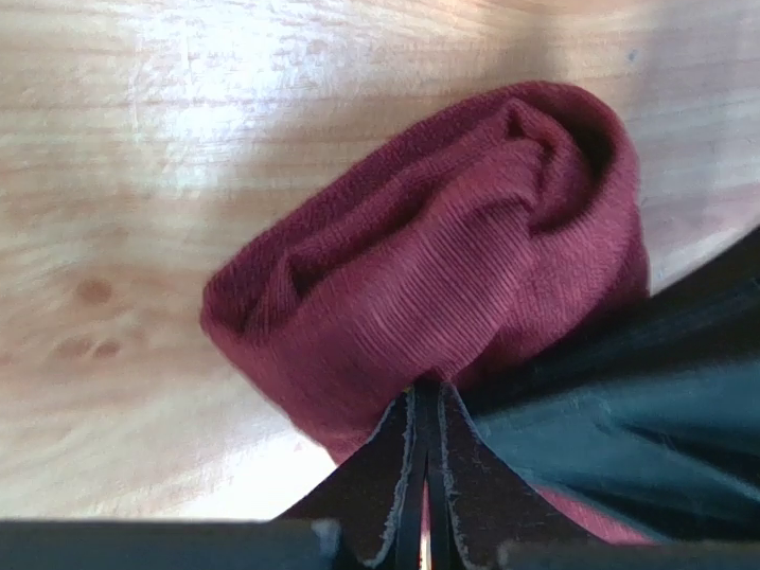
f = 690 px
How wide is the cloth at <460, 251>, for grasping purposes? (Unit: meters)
About 0.051 meters.

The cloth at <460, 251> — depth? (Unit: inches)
About 4.8 inches.

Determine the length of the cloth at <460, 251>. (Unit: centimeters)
About 8.7 centimeters.

